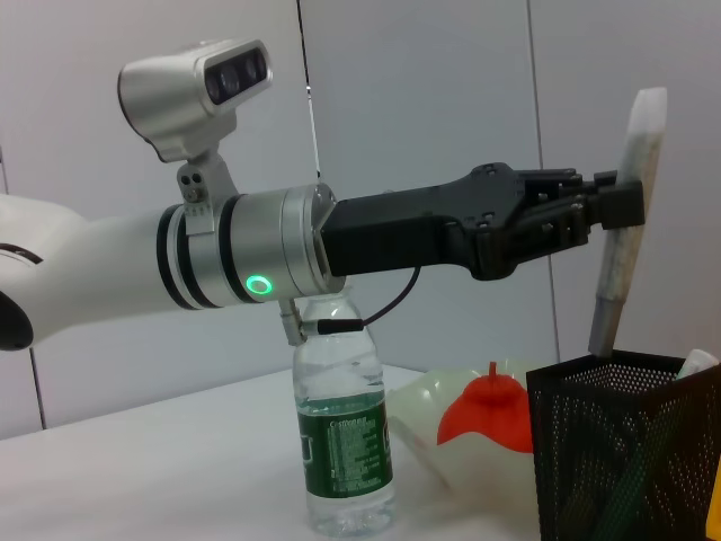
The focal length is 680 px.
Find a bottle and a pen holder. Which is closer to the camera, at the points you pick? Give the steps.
Bottle: at (339, 388), depth ≈ 43.0 cm
Pen holder: at (626, 436), depth ≈ 32.3 cm
Depths: 32.3 < 43.0
Closer: pen holder
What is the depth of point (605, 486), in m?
0.34
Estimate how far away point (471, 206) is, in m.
0.34
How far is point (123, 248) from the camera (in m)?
0.38
